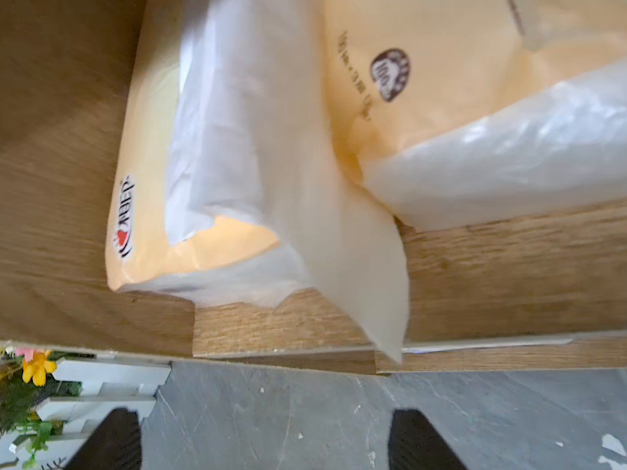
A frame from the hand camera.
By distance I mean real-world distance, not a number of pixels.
> Distance between the point at 543,386 and the point at 421,87 please
23.1 cm.
> What's the depth of the point at 95,435 in this frame?
8.4 cm.
> How far back from the lens is the point at 385,158?
9.9 cm.
> How far does the point at 463,3 lie from the point of view of this shot?
9.0 cm.
> How much distance lies between the point at 385,158 and the point at 463,3, point to point?
3.3 cm.
